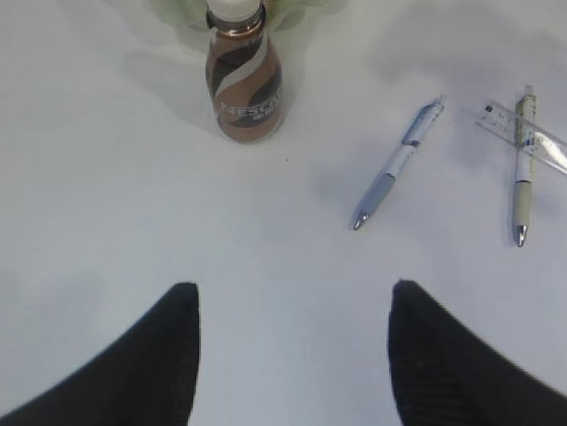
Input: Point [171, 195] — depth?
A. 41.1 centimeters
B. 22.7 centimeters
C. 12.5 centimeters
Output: A
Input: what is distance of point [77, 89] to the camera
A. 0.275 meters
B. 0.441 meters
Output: B
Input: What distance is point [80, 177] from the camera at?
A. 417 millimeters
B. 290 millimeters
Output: A
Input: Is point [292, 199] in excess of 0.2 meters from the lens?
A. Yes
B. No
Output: A
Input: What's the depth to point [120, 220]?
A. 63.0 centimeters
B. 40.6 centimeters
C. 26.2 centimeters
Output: B
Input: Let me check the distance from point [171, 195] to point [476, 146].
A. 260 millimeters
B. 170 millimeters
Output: A
